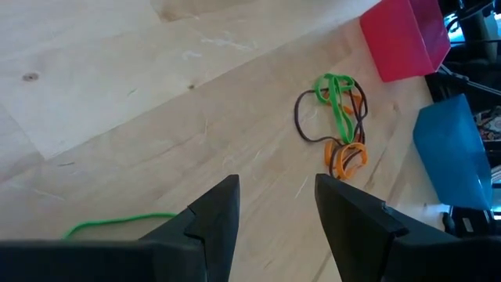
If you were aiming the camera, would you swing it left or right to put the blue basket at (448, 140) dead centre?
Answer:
right
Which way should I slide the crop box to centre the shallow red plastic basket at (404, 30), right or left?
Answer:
right
